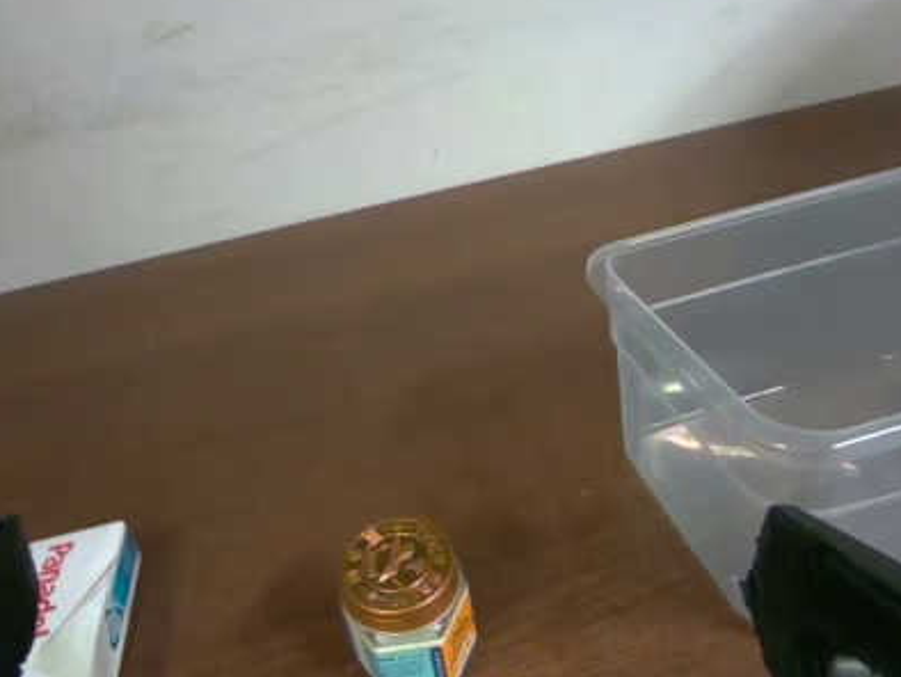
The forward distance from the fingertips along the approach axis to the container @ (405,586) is 9.9 centimeters.
